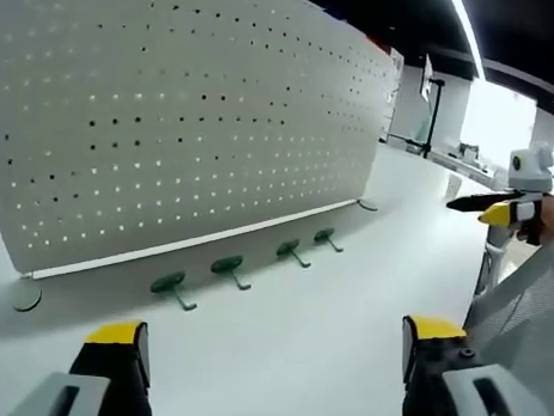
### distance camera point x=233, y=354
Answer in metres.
around 0.209 metres

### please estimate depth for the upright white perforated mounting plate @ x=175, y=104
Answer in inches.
around 9.8 inches

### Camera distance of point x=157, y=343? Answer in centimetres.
around 19.8 centimetres

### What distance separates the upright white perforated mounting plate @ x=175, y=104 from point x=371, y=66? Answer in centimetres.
around 39.8 centimetres

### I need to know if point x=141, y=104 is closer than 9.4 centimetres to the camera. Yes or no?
no

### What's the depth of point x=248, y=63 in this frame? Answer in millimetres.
around 280 millimetres

